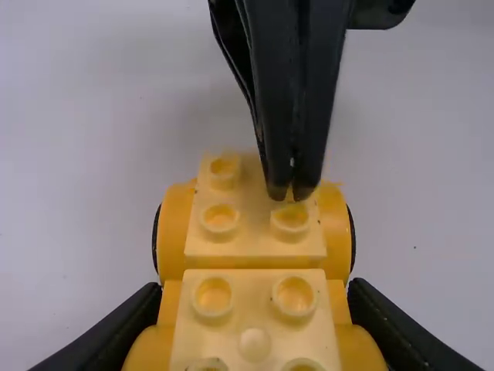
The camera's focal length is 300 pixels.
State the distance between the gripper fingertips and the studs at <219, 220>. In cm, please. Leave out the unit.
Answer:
3.4
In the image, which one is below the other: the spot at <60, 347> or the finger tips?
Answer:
the spot at <60, 347>
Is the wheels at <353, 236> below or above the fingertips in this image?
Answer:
above
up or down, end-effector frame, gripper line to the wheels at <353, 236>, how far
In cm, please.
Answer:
2.1 up
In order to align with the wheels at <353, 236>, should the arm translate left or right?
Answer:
right
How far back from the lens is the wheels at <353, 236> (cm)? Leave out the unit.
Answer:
8.8
